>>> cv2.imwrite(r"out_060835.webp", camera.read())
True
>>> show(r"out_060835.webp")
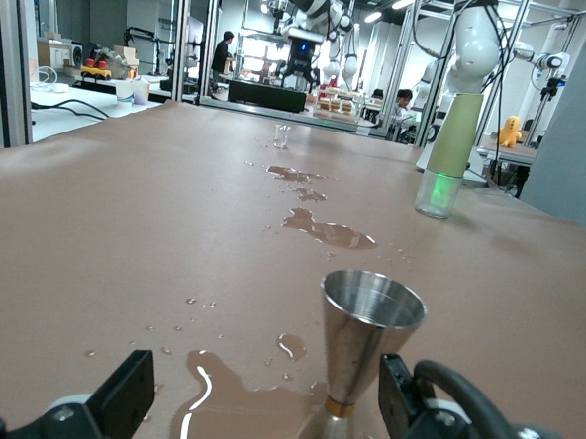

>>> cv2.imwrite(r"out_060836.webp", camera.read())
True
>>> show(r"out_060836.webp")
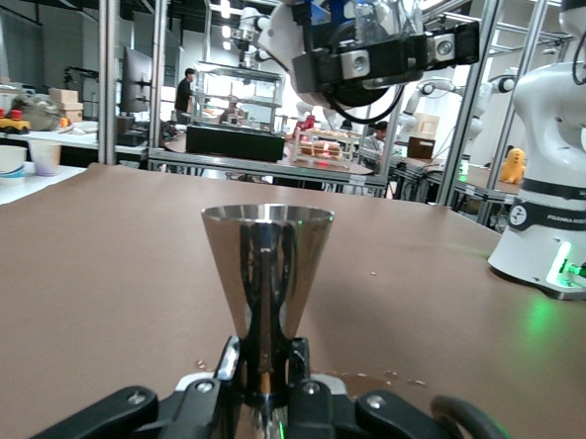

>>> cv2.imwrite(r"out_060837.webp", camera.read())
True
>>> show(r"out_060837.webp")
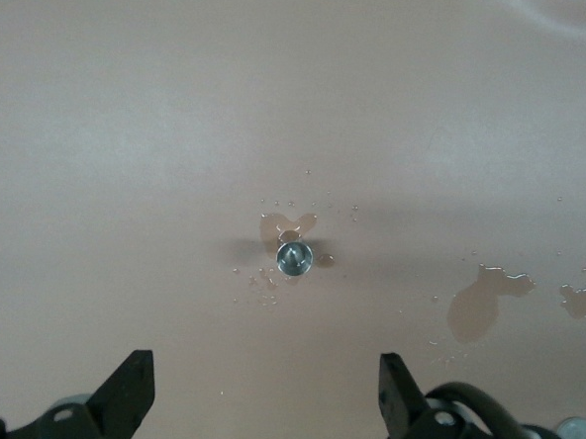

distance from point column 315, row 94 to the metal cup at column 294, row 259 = 261mm
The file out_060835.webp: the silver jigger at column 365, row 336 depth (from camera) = 155mm
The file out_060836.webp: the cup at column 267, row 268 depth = 119mm
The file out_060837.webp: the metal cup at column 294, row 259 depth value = 519mm
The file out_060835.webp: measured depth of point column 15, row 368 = 237mm
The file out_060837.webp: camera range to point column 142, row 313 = 623mm
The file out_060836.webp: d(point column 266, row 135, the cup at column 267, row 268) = 1862mm
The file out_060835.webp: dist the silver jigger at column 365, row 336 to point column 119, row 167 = 634mm
